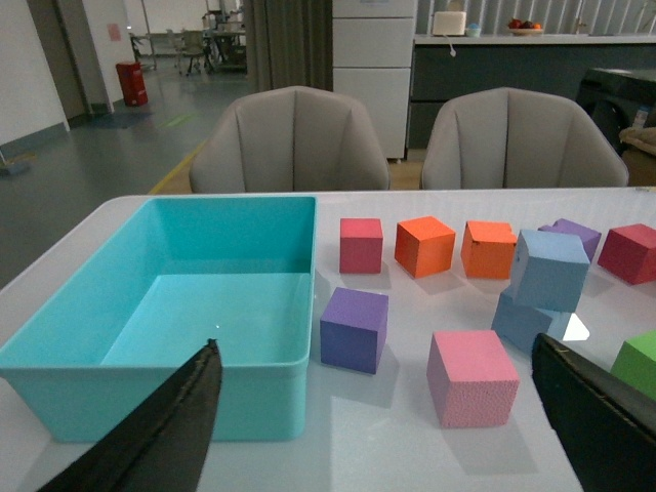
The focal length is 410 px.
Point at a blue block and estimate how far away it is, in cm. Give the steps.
Location: (518, 325)
Opposite edges: (496, 311), (561, 339)
Apparent size = sqrt((561 - 496)^2 + (339 - 311)^2) = 71 px
True size ≈ 7.6 cm
Depth = focal length * true size / apparent size = 410 * 7.6 / 71 = 43.9 cm
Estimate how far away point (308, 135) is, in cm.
101.1
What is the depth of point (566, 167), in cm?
99.9
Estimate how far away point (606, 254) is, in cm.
58.2
